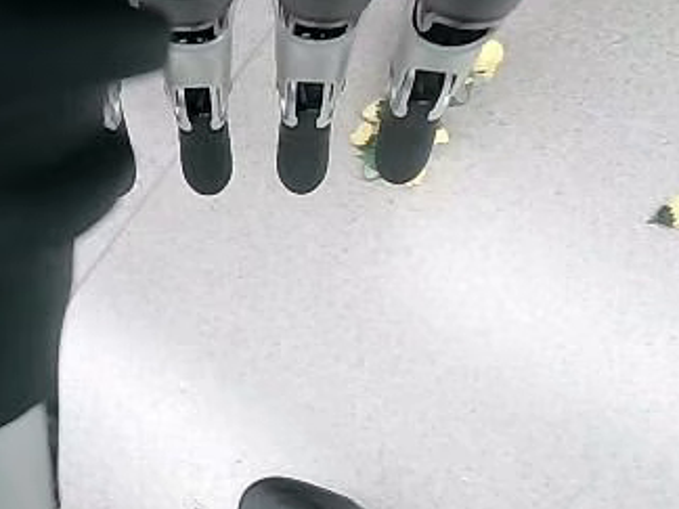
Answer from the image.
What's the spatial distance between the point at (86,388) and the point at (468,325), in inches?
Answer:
14.1 inches
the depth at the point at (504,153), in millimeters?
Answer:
657 millimeters
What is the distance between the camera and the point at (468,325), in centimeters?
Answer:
61.2 centimeters
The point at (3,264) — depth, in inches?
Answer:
2.3 inches
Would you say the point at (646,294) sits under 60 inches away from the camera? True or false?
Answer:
true
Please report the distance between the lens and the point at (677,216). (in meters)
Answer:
0.633 meters
